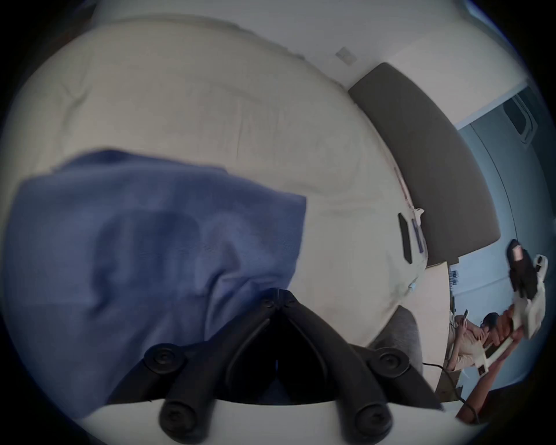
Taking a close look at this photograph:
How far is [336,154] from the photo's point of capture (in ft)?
0.895

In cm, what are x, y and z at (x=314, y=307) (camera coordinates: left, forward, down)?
(-3.6, 14.7, 8.3)

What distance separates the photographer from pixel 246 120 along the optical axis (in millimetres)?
168

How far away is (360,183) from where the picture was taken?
0.292m

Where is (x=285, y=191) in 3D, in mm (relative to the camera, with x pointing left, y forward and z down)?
(-7, 164, -32)

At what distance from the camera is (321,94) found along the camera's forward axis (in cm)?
41.9

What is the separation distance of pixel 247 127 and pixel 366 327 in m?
0.308

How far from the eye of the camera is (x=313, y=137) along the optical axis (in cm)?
24.5

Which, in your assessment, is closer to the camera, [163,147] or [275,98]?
[163,147]

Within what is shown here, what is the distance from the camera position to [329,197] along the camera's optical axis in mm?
209

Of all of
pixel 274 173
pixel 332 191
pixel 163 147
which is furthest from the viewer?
pixel 332 191

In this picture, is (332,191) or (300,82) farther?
(300,82)

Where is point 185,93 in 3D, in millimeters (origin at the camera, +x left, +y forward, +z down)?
(107, 130, -149)

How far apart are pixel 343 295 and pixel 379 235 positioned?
16.9 centimetres

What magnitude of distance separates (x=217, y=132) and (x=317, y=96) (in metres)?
0.399

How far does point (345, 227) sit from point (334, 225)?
0.079 feet

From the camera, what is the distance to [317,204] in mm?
191

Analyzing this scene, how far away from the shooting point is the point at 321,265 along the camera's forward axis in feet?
0.550

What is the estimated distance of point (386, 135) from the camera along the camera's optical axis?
2.753ft

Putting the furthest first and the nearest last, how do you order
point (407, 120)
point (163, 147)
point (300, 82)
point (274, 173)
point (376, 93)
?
point (376, 93) → point (407, 120) → point (300, 82) → point (274, 173) → point (163, 147)

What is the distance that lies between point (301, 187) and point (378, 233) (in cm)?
20.3

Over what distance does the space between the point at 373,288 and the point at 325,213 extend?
0.149 meters

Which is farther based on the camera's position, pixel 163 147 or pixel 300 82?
pixel 300 82
